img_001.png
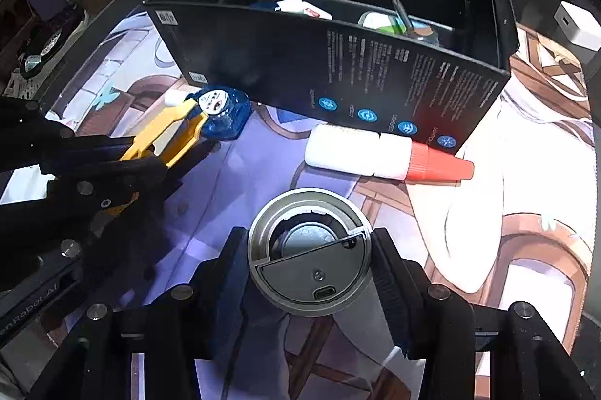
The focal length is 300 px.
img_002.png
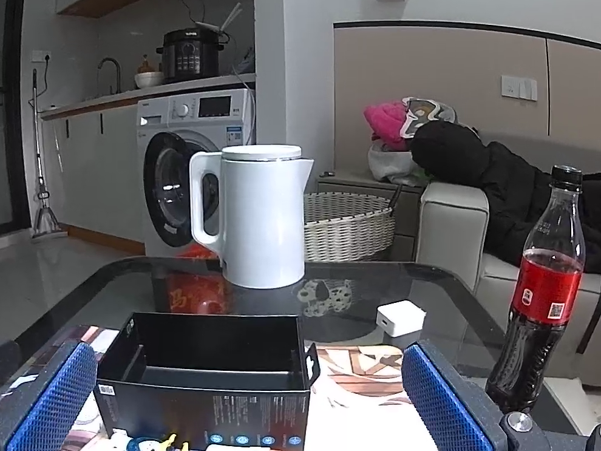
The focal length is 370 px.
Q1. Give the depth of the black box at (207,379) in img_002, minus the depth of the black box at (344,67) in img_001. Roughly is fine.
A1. 10 in

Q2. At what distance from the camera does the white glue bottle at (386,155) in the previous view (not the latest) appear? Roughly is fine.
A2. ~5 in

